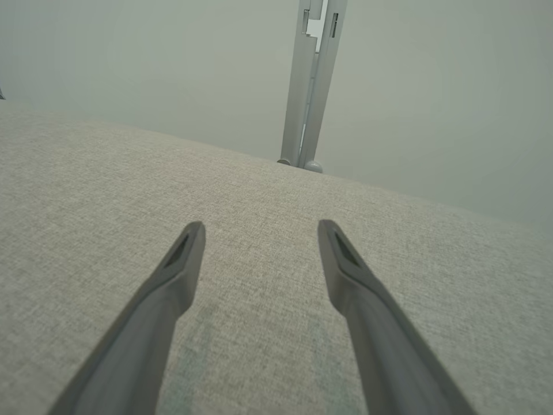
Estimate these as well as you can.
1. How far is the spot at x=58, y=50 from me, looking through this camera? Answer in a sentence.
Looking through the camera, the spot at x=58, y=50 is about 56.5 cm away.
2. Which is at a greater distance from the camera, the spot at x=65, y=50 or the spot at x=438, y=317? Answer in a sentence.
From the camera's viewpoint, the farther of the spot at x=65, y=50 and the spot at x=438, y=317 is the spot at x=65, y=50.
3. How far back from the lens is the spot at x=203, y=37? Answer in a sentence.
In this image, the depth of the spot at x=203, y=37 is roughly 47.5 cm.
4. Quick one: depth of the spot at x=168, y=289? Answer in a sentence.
The distance between the lens and the spot at x=168, y=289 is 7.5 cm.
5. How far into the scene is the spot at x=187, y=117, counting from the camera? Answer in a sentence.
The distance between the lens and the spot at x=187, y=117 is 56.8 cm.
